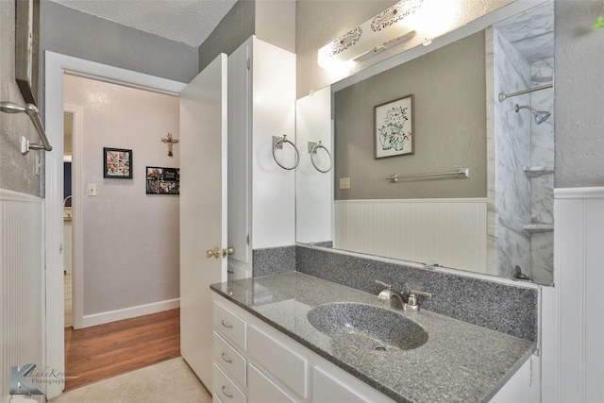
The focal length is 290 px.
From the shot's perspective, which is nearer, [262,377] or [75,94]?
[262,377]

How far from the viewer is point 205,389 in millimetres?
1888

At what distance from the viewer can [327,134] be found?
66.2 inches

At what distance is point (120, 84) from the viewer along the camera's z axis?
2055mm

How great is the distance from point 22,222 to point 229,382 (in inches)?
41.4

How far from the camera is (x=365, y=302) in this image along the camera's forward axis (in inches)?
48.4

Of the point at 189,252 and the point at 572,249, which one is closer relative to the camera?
the point at 572,249

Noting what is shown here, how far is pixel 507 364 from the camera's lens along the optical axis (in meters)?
0.77

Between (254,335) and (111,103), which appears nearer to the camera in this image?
(254,335)

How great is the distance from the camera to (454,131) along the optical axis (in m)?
1.13

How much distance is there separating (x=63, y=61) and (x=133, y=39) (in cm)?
48

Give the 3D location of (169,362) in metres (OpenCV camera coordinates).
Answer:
(-0.99, 1.20, 2.18)

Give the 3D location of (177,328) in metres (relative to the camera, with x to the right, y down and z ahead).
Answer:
(-1.17, 1.20, 2.77)

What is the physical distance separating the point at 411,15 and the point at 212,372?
199cm

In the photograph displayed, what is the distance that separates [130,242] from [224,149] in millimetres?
2061

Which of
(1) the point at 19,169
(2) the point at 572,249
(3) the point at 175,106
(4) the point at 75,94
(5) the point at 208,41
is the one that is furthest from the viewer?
(3) the point at 175,106

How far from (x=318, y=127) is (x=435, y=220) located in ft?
2.82

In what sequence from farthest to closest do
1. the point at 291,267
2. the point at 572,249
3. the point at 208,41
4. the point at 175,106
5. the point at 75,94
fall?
1. the point at 175,106
2. the point at 75,94
3. the point at 208,41
4. the point at 291,267
5. the point at 572,249

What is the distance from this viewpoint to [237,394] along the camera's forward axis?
1.28 metres

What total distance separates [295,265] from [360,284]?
50 centimetres

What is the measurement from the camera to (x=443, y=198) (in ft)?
3.86

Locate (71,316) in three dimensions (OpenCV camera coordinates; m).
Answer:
(-2.30, 1.15, 2.92)

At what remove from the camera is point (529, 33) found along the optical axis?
0.93 metres
